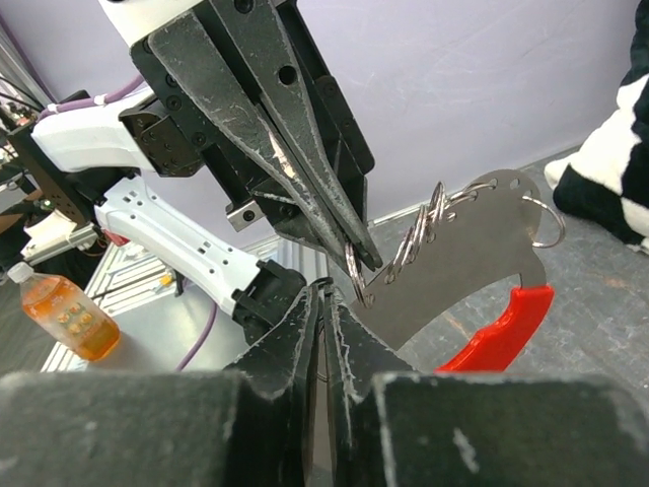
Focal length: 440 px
the orange bottle located at 57,303 tip-to-tip length	8.0 inches
depth order the thin silvery metal plate located at 478,253 vs the orange bottle located at 57,303 - farther	the orange bottle
